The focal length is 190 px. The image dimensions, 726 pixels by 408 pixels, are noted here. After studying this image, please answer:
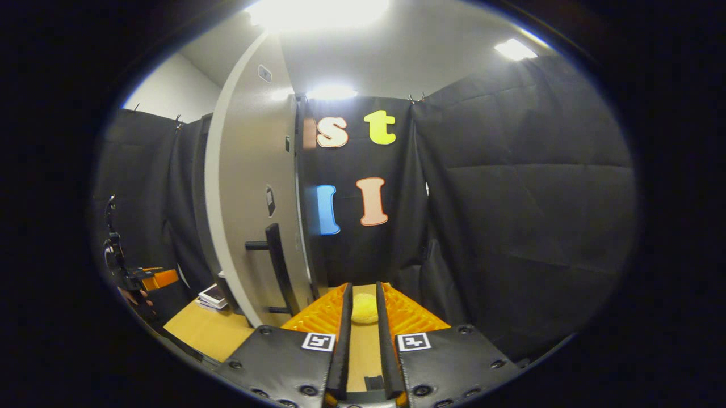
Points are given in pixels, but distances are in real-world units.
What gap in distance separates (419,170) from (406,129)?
34.5 cm

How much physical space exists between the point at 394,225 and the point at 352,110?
0.876 metres

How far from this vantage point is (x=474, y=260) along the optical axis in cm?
65.2

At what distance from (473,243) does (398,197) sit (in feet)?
1.812

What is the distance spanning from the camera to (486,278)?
576 mm

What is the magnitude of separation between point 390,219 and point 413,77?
1.309m

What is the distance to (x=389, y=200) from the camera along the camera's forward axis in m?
1.078

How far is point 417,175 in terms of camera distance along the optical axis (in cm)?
103.5

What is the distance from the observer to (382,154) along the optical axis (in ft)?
3.506

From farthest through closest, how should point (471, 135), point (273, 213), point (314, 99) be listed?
point (314, 99), point (471, 135), point (273, 213)

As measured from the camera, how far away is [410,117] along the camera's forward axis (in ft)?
3.591

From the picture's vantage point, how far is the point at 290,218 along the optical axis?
1.173ft

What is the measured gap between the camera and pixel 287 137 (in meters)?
0.351

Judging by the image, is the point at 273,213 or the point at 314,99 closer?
the point at 273,213

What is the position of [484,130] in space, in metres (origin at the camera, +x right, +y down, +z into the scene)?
(0.516, -0.364, 0.590)

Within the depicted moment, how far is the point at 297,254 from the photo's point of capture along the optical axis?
375 mm

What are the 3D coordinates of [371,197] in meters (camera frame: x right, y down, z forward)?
(0.050, -0.043, 1.057)

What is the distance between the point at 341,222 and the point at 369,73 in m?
1.310

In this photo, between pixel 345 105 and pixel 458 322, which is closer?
pixel 458 322

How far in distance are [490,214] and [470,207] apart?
111mm

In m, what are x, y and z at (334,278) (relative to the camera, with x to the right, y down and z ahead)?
(-0.172, 0.507, 1.001)

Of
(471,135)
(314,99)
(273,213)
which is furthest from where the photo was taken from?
(314,99)
